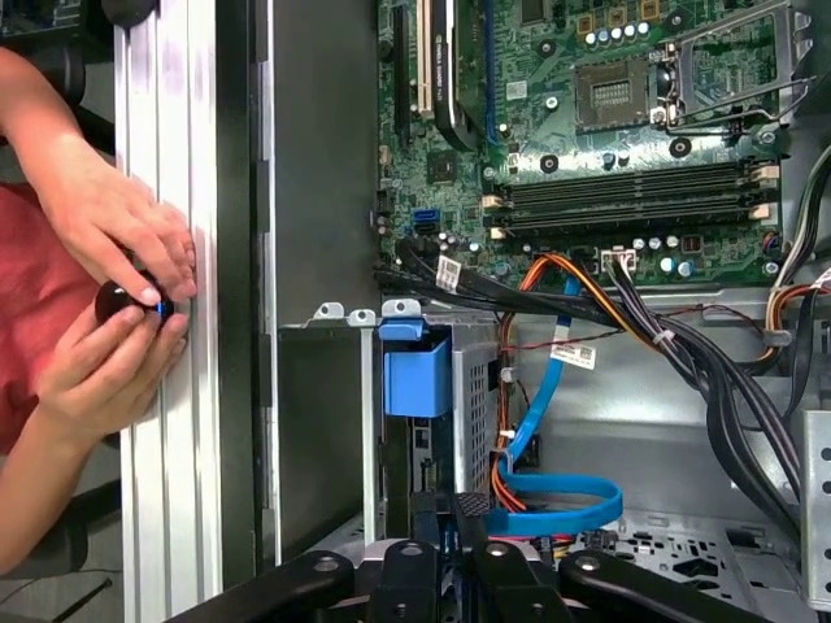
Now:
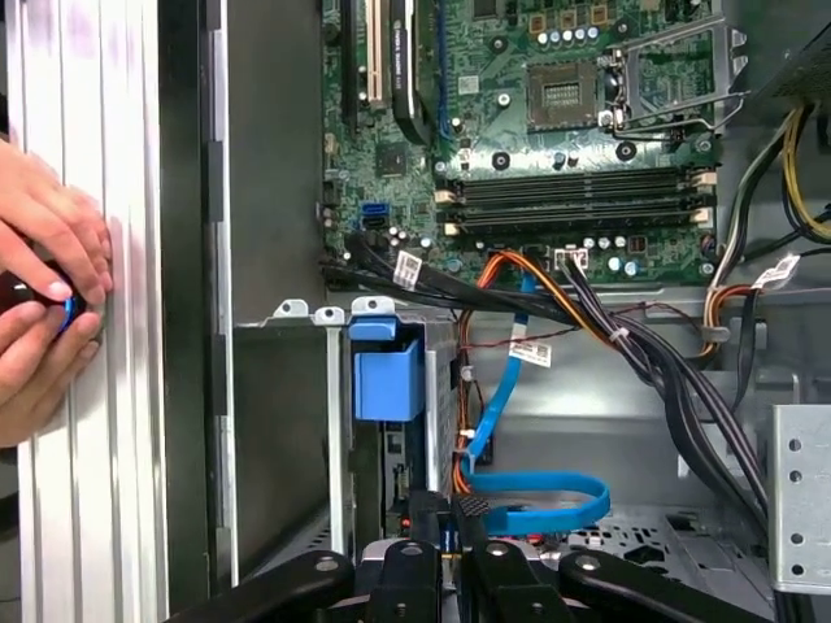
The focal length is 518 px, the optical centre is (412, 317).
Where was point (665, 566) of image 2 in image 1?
[717, 581]
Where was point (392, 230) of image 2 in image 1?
[442, 235]
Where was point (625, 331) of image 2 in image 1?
[669, 334]
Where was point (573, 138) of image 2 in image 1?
[623, 137]
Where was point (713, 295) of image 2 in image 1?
[775, 296]
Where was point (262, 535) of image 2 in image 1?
[313, 519]
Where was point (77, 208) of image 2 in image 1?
[167, 223]
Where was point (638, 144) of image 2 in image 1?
[693, 140]
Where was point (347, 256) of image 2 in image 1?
[399, 261]
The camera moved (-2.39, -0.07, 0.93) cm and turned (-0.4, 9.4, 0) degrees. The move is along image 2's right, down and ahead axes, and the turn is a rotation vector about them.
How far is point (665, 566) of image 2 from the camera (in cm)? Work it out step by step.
Same point in image 1: (717, 581)
Lens distortion: small
Without the rotation = (717, 581) rotated by (0.4, -9.4, 0) degrees = (611, 557)
Shift in x = 611 - 665 = -54 px
Pixels from centre = 611 - 412 = 199 px
Depth = (focal length * move right - pixels from centre * move ahead) / shift = (518 * (-2.39) - 199 * 0.93) / (-54) = (-1238.02 - 185.07) / (-54) = -1423.09 / (-54) = 26.4 cm
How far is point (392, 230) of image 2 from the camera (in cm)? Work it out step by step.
Same point in image 1: (442, 235)
Lens distortion: small
Without the rotation = (442, 235) rotated by (0.4, -9.4, 0) degrees = (357, 231)
Shift in x = 357 - 392 = -35 px
Pixels from centre = 357 - 412 = -55 px
Depth = (focal length * move right - pixels from centre * move ahead) / shift = (518 * (-2.39) - (-55) * 0.93) / (-35) = (-1238.02 - (-51.15)) / (-35) = -1186.87 / (-35) = 33.9 cm
